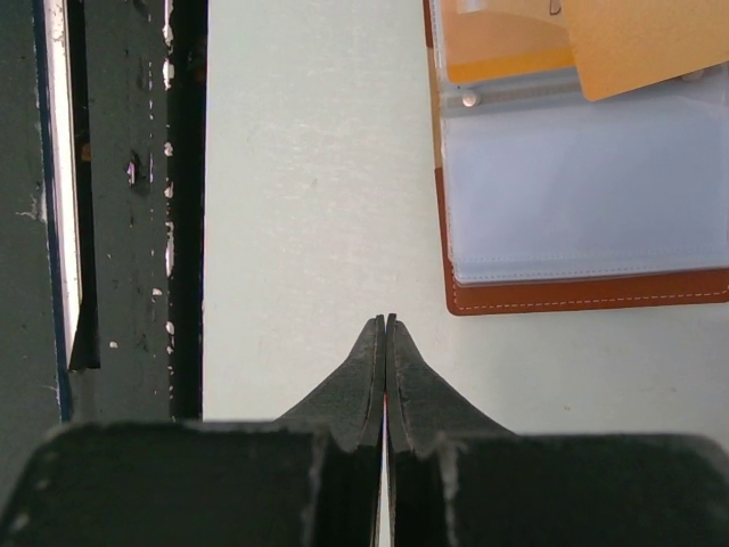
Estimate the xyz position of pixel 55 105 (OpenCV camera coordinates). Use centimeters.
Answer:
(-13.4, -7.3, 21.9)

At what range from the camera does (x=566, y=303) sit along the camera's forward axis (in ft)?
0.600

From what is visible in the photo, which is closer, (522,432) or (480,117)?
(480,117)

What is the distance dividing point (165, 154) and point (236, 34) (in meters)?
0.058

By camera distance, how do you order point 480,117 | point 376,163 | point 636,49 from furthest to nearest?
1. point 376,163
2. point 480,117
3. point 636,49

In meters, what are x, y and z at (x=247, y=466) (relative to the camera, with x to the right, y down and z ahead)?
(-0.007, 0.012, 0.032)

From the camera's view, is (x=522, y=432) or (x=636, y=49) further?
(x=522, y=432)

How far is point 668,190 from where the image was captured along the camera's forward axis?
16.7 cm

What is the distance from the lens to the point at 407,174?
192 millimetres

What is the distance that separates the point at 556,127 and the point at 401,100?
5.8cm

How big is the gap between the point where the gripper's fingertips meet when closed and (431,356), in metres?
0.063

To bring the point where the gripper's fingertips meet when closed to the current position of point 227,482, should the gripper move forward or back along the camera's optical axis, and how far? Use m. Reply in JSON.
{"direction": "back", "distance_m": 0.118}

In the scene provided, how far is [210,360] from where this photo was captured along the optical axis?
0.763ft

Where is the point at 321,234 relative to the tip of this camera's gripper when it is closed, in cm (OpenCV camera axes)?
(-2.4, -3.3, 5.7)

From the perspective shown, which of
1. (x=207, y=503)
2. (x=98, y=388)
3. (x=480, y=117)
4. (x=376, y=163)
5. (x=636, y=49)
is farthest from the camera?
(x=98, y=388)

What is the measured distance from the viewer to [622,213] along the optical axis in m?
0.170

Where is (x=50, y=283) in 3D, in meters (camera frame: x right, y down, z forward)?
(-0.148, 0.005, 0.238)

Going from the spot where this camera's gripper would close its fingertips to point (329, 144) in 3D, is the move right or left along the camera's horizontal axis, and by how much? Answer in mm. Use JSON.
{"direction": "left", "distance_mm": 20}

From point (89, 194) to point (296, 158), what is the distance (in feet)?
0.328

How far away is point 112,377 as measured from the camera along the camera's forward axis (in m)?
0.246

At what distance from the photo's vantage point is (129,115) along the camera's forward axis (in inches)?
8.39

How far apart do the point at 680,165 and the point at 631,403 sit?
3.67 inches

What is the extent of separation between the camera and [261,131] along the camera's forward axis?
0.203m

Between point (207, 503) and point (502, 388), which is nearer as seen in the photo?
point (207, 503)

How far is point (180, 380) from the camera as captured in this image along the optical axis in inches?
9.39

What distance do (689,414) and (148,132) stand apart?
249mm

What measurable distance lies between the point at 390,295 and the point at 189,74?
123 millimetres
